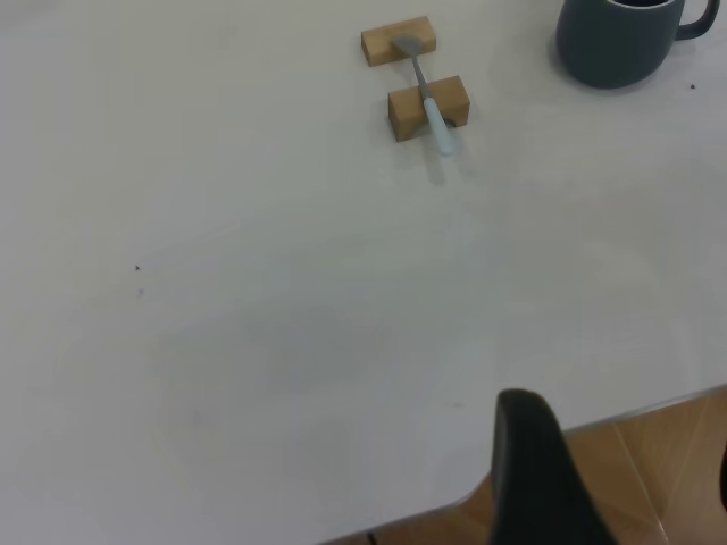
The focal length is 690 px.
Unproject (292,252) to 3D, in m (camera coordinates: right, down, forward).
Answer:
(-0.061, -0.022, 0.537)

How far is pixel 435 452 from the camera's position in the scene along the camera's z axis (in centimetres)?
46.4

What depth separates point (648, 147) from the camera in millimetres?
566

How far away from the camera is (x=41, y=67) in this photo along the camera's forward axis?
2.076 feet

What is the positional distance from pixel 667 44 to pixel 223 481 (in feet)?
1.56

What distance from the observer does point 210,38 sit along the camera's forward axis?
2.102 ft

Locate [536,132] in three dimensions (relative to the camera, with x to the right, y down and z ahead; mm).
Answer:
(137, -123, 578)

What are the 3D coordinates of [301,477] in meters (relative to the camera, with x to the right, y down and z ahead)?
(-0.046, 0.130, 0.460)

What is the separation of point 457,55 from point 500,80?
4.7 cm

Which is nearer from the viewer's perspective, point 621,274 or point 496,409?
point 496,409

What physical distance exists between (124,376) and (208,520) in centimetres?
12.1

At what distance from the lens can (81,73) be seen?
0.63 metres

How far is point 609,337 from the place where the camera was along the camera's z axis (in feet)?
1.62

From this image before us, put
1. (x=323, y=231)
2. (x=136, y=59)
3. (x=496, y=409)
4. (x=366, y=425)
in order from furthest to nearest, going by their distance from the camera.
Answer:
(x=136, y=59) > (x=323, y=231) > (x=366, y=425) > (x=496, y=409)

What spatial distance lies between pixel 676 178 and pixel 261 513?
1.311 feet

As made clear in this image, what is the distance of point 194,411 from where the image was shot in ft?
1.59

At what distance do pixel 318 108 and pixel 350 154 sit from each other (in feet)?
0.19

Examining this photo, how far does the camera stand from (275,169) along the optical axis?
0.57 meters

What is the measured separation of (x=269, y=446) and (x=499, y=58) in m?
0.39

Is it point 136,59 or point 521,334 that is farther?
point 136,59

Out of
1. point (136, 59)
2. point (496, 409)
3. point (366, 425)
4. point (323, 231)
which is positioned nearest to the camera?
point (496, 409)

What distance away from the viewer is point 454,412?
0.47m

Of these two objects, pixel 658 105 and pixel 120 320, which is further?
pixel 658 105
